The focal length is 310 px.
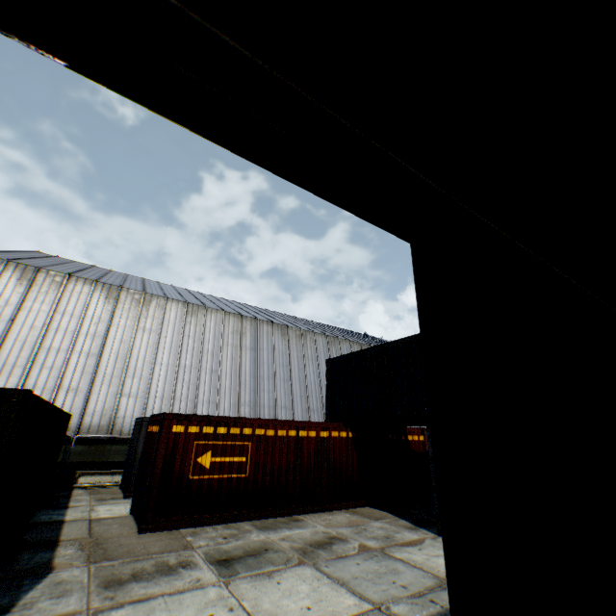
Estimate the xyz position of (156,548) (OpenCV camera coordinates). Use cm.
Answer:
(-350, 555, 712)

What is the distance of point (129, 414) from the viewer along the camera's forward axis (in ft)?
57.4

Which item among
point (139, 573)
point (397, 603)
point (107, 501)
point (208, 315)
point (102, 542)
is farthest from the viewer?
point (208, 315)

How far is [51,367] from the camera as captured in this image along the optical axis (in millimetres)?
16625

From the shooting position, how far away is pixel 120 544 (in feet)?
23.9

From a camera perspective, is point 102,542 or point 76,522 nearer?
point 102,542

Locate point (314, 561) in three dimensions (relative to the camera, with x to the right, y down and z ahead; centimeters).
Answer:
(14, 550, 668)

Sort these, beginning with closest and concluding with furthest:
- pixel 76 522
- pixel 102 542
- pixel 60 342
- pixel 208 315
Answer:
1. pixel 102 542
2. pixel 76 522
3. pixel 60 342
4. pixel 208 315

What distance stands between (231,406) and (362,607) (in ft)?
56.5

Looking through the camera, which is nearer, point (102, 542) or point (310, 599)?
point (310, 599)

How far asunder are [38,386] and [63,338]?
9.39 ft

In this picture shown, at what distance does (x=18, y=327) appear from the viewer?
54.9 feet

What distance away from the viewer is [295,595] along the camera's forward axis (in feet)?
17.3

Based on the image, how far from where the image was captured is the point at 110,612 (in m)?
4.59

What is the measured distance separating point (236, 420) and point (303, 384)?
15199 millimetres

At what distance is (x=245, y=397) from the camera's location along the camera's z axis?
21844 mm

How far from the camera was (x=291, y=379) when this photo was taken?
80.7ft

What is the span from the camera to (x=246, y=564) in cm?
642

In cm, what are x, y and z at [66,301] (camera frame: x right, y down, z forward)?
(-1462, -38, 1867)

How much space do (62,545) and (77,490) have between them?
771 cm

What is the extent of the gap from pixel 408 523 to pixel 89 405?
16599mm

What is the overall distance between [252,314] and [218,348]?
18.2 feet

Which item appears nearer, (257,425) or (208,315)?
(257,425)
